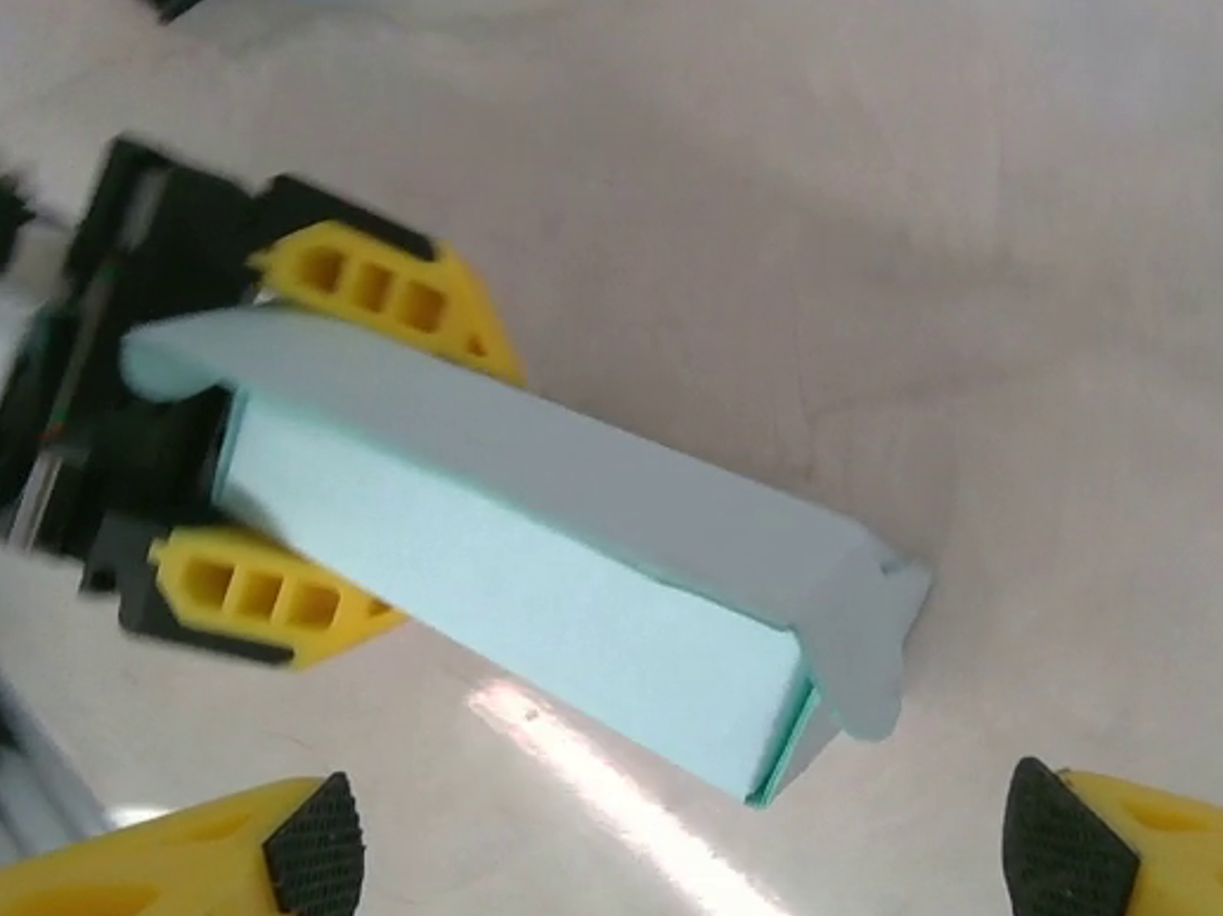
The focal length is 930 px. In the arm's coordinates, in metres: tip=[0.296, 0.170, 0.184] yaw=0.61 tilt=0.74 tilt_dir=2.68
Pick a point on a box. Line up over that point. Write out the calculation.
Box: at (538, 578)
Where the gripper would land: (946, 705)
Gap right in the picture ≈ -0.060 m
Gap up in the picture ≈ 0.031 m
Picture right, in the arm's axes = (cos(yaw), sin(yaw)) = (cos(0.61), sin(0.61)) = (0.820, 0.573)
Picture up, in the arm's axes = (-sin(yaw), cos(yaw)) = (-0.573, 0.820)
Move = gap right * picture right + gap up * picture up = -0.060 * (0.820, 0.573) + 0.031 * (-0.573, 0.820) = (-0.067, -0.009) m
Target = tip + move = (0.296, 0.170) + (-0.067, -0.009) = (0.229, 0.161) m
Length of the move = sqrt((-0.067)^2 + (-0.009)^2) = 0.068 m
Lined up before moving (within 0.02 m)? 0.068 >= 0.02, so no
